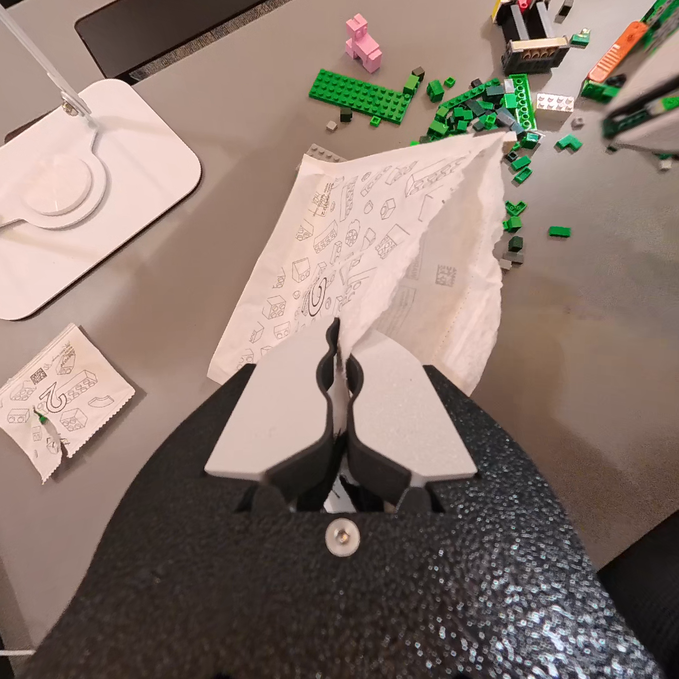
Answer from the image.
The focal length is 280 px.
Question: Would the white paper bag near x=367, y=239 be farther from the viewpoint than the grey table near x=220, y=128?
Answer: no

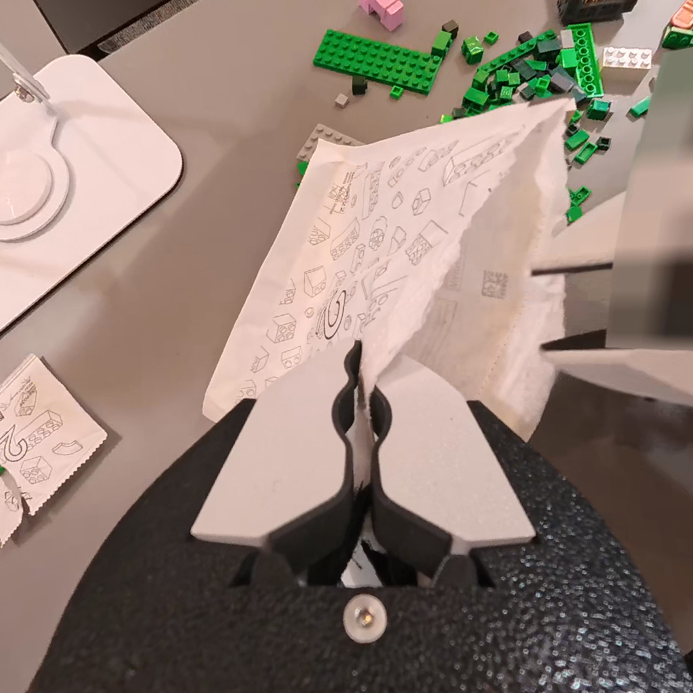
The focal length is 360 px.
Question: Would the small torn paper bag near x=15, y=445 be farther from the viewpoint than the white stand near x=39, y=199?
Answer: no

